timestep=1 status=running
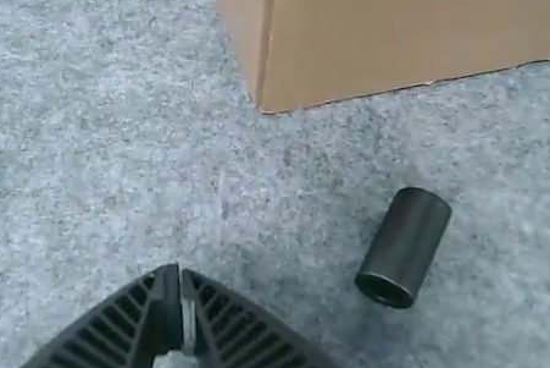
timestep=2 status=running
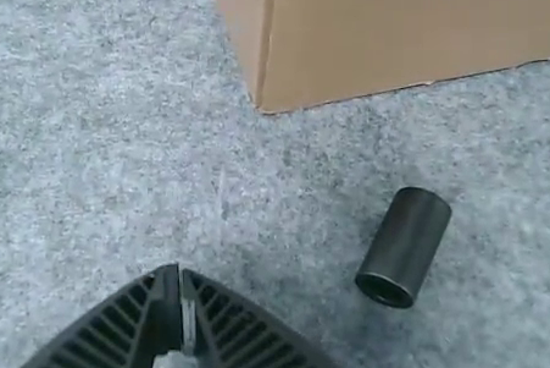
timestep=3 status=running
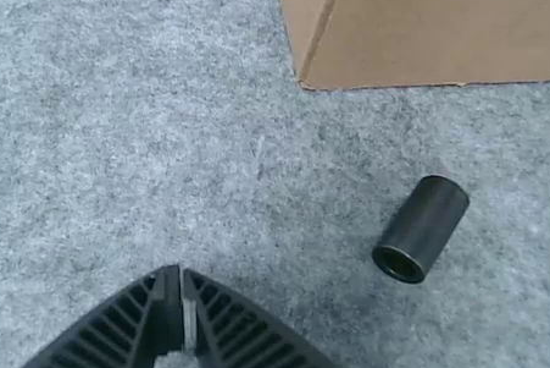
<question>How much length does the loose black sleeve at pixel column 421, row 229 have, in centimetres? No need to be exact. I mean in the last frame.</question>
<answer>4 cm</answer>
